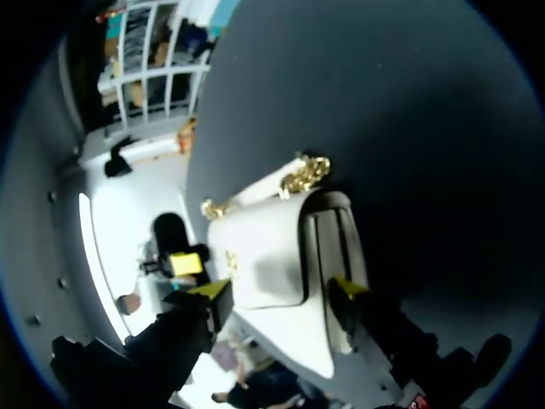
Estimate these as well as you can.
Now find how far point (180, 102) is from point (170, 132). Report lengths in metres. 0.756 metres
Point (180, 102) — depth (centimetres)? 283.9 centimetres
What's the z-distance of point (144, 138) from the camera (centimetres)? 241.2 centimetres
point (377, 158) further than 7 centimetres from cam yes
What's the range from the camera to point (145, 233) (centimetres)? 208.0 centimetres
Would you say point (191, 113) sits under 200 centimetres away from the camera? no
